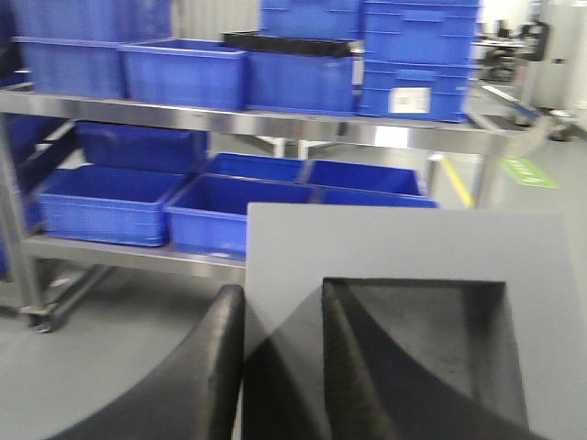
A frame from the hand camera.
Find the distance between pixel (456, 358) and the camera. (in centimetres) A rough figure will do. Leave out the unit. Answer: 13
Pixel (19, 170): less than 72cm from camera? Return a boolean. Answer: False
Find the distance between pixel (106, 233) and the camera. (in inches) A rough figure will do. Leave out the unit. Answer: 61
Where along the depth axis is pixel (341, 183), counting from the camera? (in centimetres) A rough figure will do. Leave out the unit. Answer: 196
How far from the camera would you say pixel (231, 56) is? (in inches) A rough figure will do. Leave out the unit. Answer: 49
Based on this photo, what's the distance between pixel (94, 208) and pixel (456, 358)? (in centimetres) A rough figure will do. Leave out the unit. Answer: 154
